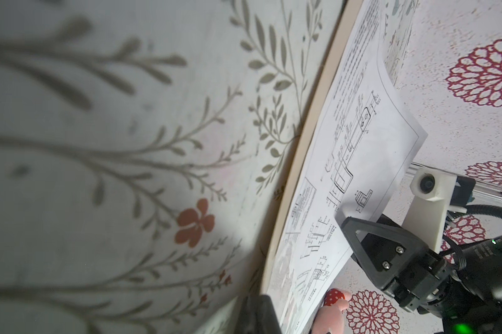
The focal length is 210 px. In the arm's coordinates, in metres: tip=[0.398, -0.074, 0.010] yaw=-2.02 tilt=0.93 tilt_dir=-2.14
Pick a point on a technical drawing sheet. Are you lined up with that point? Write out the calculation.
Technical drawing sheet: at (369, 136)
Going straight down, the gripper lands at: (237, 293)
Offset right in the image ≈ 0.164 m
Offset up in the image ≈ 0.028 m
Image right, in the arm's axes = (cos(yaw), sin(yaw)) = (cos(-2.02), sin(-2.02)) = (-0.434, -0.901)
Image up, in the arm's axes = (-sin(yaw), cos(yaw)) = (0.901, -0.434)
Move = offset right · image right + offset up · image up = 0.164 · (-0.434, -0.901) + 0.028 · (0.901, -0.434) = (-0.046, -0.160) m
New position = tip + move = (0.398, -0.074) + (-0.046, -0.160) = (0.352, -0.234) m
Distance to move = √((-0.046)² + (-0.160)²) = 0.166 m
Lined up (within 0.02 m)? 0.166 ≥ 0.02, so no
